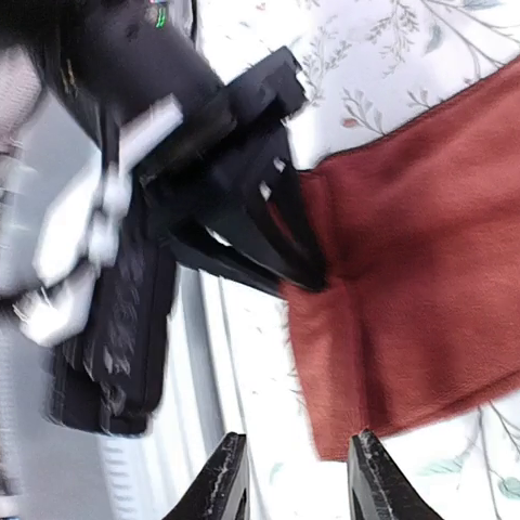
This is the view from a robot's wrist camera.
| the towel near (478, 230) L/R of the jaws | right |
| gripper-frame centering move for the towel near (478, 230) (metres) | right 0.08, then up 0.03 |
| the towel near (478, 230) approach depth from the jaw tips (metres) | 0.08 |
